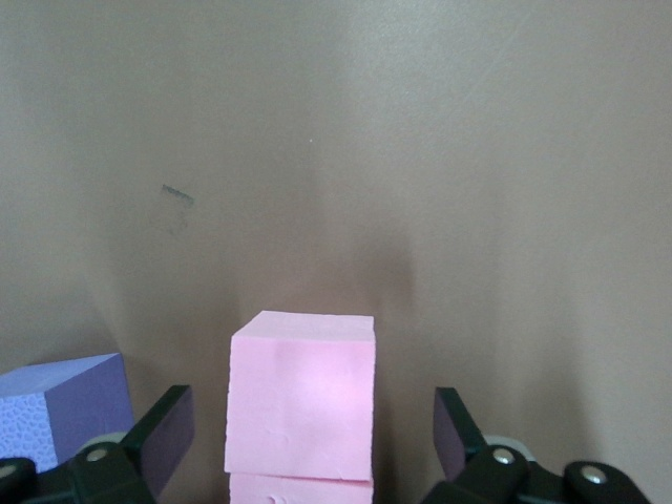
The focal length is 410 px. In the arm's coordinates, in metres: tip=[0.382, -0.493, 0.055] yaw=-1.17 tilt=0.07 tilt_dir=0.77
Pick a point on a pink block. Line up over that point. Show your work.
Pink block: pixel (301, 405)
Spot straight below the gripper: (314, 405)
Gap right in the picture ≈ -0.005 m
Gap up in the picture ≈ 0.000 m
Picture right, in the arm's axes = (cos(yaw), sin(yaw)) = (cos(-1.17), sin(-1.17)) = (0.390, -0.921)
Picture up, in the arm's axes = (-sin(yaw), cos(yaw)) = (0.921, 0.390)
Move = gap right × picture right + gap up × picture up = -0.005 × (0.390, -0.921) + 0.000 × (0.921, 0.390) = (-0.002, 0.005) m
Goal = tip + move = (0.382, -0.493) + (-0.002, 0.005) = (0.380, -0.488) m
Length of the move = √((-0.002)² + 0.005²) = 0.005 m
Lined up already (within 0.02 m)? 0.005 < 0.02, so yes
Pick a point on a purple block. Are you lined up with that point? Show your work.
Purple block: pixel (62, 410)
Spot straight below the gripper: (314, 405)
Gap right in the picture ≈ -0.115 m
Gap up in the picture ≈ -0.005 m
Picture right, in the arm's axes = (cos(yaw), sin(yaw)) = (cos(-1.17), sin(-1.17)) = (0.390, -0.921)
Picture up, in the arm's axes = (-sin(yaw), cos(yaw)) = (0.921, 0.390)
Move = gap right × picture right + gap up × picture up = -0.115 × (0.390, -0.921) + (-0.005) × (0.921, 0.390) = (-0.049, 0.104) m
Goal = tip + move = (0.382, -0.493) + (-0.049, 0.104) = (0.333, -0.389) m
Length of the move = √((-0.049)² + 0.104²) = 0.115 m
Lined up (within 0.02 m)? 0.115 ≥ 0.02, so no
